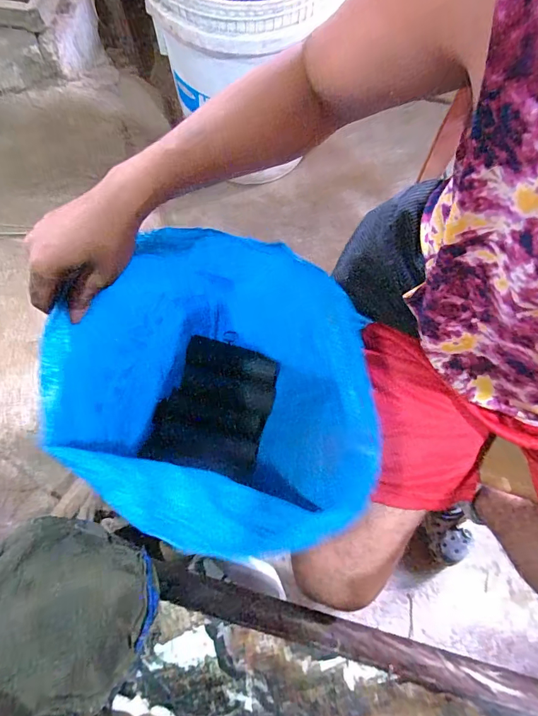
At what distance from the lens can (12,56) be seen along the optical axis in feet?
2.47

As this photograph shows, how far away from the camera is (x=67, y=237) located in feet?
1.02

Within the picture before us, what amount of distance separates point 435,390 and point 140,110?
3.285 ft

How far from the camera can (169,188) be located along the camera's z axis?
1.093 feet

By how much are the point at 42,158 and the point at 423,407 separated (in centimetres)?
93.9

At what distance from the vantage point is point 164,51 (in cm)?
79.5

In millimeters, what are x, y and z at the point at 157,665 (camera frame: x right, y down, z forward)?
(-98, 265, 399)

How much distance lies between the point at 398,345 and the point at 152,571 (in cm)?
34.1

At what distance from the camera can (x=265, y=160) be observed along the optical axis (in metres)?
0.37

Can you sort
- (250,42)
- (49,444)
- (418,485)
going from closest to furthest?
(49,444) → (418,485) → (250,42)

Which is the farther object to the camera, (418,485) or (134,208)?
(418,485)

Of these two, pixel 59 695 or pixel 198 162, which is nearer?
pixel 198 162

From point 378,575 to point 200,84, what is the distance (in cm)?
88.6

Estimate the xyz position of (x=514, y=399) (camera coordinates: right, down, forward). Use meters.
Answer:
(0.249, 0.037, 0.423)

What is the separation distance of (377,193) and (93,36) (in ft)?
2.66

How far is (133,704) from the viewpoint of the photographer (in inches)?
15.61

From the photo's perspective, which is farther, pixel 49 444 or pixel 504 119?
pixel 49 444

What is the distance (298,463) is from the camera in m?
0.54

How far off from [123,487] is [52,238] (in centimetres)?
21.6

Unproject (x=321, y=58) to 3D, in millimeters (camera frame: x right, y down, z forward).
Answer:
(43, -249, 303)

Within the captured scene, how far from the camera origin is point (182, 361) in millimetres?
759

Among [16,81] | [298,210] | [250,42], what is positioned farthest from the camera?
[298,210]

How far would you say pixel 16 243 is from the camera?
87.9 cm
